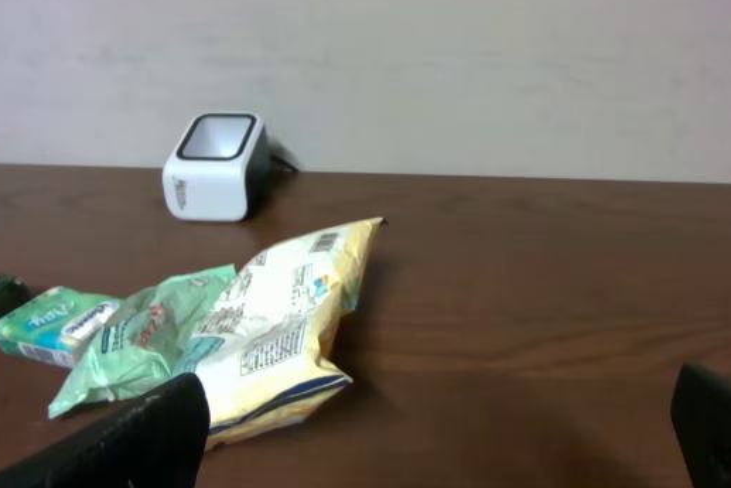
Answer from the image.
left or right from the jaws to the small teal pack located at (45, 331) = left
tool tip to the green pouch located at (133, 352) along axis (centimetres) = 15.1
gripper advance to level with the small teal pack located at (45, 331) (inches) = 7.1
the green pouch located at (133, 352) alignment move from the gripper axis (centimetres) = 18.1 to the left and 10.4 down
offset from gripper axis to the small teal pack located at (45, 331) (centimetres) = 26.0 to the left and 11.0 down
